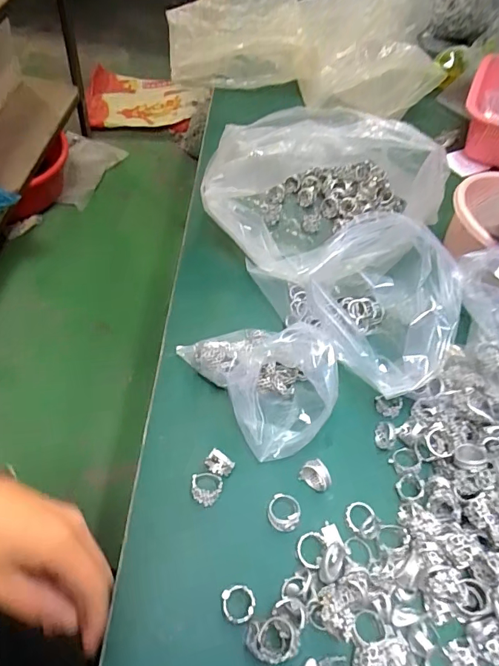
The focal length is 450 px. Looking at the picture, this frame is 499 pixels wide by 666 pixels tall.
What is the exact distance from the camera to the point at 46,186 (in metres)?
1.380

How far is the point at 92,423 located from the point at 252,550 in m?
0.919

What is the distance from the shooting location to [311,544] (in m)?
0.340

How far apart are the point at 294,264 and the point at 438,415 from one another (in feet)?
0.635

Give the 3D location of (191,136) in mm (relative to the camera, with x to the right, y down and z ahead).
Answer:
(-207, -698, 1598)

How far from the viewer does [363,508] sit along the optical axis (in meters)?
0.353

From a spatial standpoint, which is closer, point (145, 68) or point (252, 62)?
point (252, 62)

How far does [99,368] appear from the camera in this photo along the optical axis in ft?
4.038

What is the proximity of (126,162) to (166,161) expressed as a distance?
0.463 ft

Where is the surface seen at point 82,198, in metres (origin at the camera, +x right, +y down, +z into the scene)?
(-0.545, -0.440, 1.470)

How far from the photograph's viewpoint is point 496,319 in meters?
0.354

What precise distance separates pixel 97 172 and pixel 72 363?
0.698 meters

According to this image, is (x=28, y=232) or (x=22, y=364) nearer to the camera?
(x=22, y=364)

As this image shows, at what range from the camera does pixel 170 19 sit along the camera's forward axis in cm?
81.1

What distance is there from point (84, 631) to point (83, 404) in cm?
96.4

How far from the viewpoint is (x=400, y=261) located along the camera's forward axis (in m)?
0.443

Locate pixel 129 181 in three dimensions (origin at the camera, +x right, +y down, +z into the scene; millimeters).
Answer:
(-417, -527, 1570)

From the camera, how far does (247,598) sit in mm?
305

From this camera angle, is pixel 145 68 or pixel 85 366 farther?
pixel 145 68

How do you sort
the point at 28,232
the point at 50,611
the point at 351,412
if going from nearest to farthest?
1. the point at 50,611
2. the point at 351,412
3. the point at 28,232

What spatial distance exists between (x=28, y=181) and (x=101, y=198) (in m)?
0.344

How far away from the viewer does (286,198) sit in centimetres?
56.3

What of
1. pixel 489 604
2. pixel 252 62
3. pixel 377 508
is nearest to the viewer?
pixel 489 604
